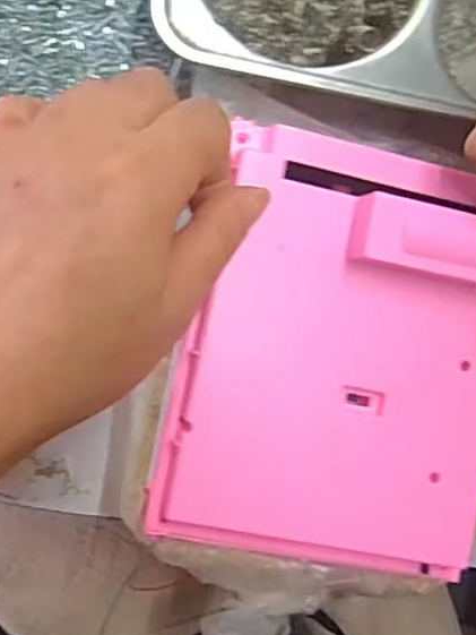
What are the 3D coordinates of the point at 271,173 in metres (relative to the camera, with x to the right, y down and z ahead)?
(0.012, -0.053, 0.250)

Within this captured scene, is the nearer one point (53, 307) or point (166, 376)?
point (53, 307)

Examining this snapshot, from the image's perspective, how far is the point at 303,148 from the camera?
0.826ft

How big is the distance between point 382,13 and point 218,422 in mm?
175

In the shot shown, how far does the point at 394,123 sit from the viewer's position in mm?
320

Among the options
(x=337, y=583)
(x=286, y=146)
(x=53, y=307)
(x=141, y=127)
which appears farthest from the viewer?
(x=337, y=583)

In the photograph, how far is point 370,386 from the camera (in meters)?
0.264

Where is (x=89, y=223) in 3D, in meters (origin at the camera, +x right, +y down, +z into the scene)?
(-0.041, -0.026, 0.184)

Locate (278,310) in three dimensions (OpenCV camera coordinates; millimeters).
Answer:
(15, -3, 255)

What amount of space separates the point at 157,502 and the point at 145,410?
3.5 cm

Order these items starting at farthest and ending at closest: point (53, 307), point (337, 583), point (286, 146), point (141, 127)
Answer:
point (337, 583) → point (286, 146) → point (141, 127) → point (53, 307)

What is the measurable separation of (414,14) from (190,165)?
0.141m

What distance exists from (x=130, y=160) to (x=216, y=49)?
97 millimetres

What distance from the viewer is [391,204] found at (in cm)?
24.6

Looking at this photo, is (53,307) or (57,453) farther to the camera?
(57,453)

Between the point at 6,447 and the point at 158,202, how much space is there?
81 millimetres

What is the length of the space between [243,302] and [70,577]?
20.0 centimetres

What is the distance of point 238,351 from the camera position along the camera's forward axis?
0.829 ft

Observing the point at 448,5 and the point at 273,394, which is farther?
the point at 448,5

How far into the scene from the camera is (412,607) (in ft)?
1.392

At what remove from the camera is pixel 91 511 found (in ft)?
0.976

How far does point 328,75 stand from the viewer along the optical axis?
0.272 metres

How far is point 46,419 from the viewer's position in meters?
0.189
